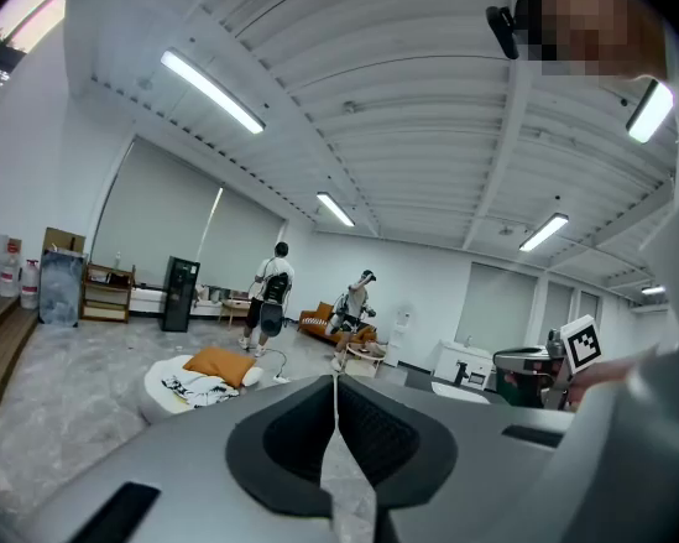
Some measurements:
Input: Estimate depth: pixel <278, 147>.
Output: 2.34m.
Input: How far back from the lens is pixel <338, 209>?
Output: 3.06m.
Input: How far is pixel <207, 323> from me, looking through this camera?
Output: 2.84m.
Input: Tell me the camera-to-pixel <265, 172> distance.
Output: 3.14m.
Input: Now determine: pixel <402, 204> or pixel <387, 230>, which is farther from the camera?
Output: Pixel <387, 230>.
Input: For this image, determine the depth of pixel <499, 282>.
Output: 3.26m.
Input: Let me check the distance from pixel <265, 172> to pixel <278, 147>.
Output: 0.95m.
